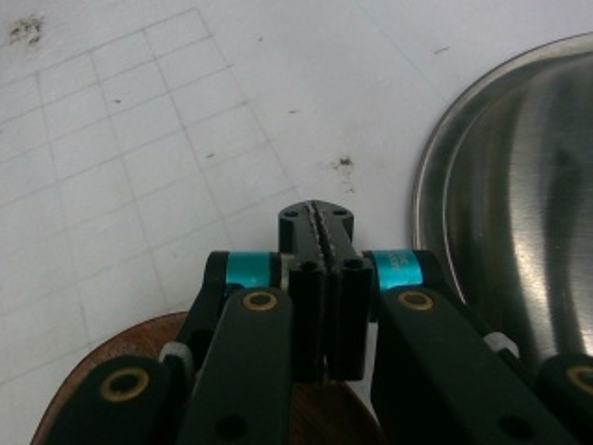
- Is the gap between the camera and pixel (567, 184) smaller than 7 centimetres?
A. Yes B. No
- B
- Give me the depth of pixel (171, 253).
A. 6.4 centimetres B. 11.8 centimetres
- B
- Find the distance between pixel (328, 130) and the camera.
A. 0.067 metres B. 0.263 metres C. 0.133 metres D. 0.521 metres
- C
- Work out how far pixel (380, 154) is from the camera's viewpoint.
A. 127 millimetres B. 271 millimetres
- A
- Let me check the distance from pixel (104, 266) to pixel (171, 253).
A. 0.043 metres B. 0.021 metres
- B
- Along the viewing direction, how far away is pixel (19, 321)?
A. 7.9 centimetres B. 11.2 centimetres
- B
